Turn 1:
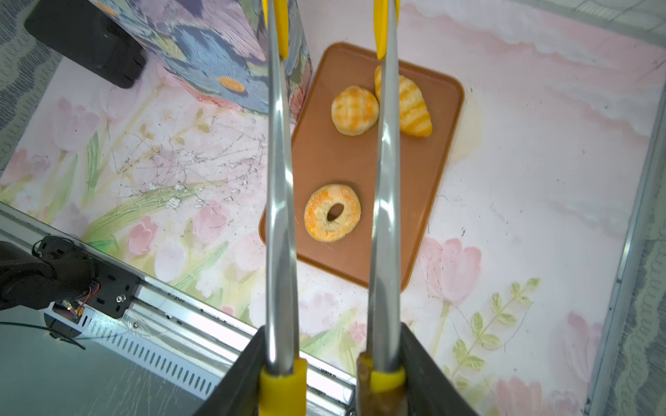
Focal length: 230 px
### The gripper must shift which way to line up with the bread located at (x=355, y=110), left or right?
The answer is right.

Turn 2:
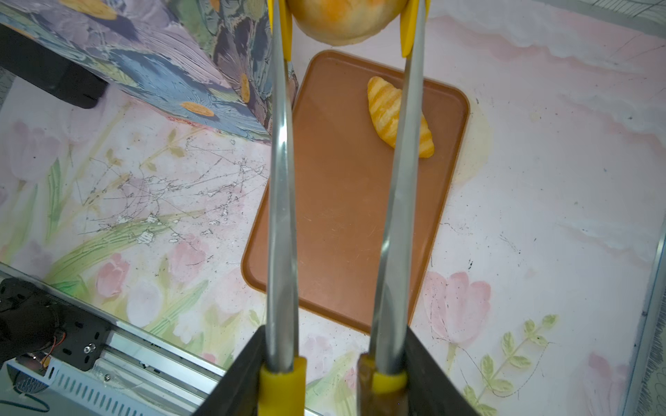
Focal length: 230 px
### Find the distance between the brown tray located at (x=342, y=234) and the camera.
14.4 in.

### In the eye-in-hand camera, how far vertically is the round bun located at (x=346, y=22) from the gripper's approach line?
Offset is 4.2 in up.

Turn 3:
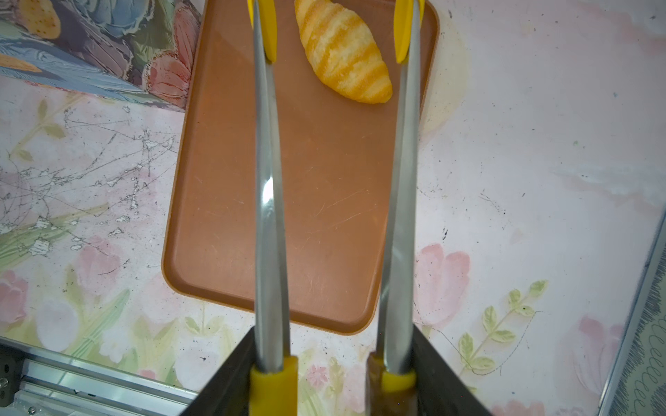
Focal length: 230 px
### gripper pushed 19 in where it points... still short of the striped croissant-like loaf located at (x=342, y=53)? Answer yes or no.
No

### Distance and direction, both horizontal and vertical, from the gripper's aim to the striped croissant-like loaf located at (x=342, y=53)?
Go 0.4 in right and 4.3 in up.

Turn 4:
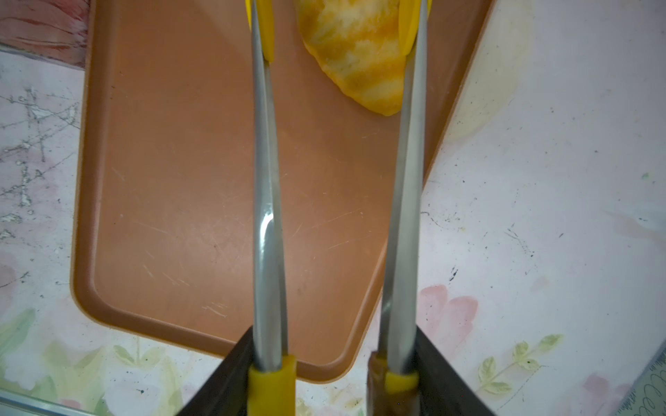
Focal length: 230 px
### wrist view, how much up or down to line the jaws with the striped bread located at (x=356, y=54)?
You need 4.0 in up.

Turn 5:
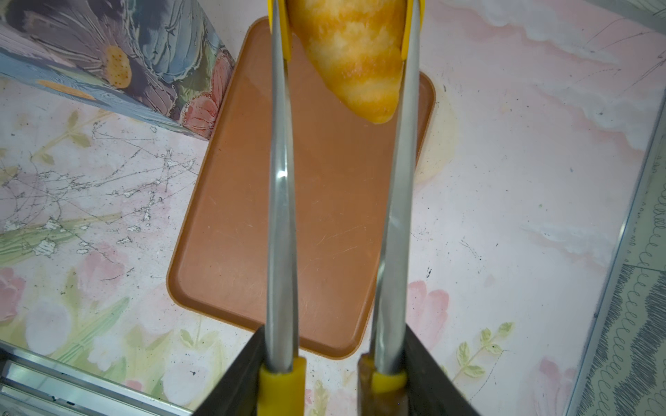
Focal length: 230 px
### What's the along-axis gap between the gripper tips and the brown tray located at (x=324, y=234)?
The brown tray located at (x=324, y=234) is 8.1 in ahead.

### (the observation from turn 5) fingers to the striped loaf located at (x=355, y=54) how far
4.4 in from the fingertips.

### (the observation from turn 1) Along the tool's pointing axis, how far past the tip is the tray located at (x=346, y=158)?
About 13.7 in, forward only.

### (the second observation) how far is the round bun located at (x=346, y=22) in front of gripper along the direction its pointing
I'd say 2.0 in.

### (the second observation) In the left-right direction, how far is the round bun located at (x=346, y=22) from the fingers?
About 0.2 in right, I think.

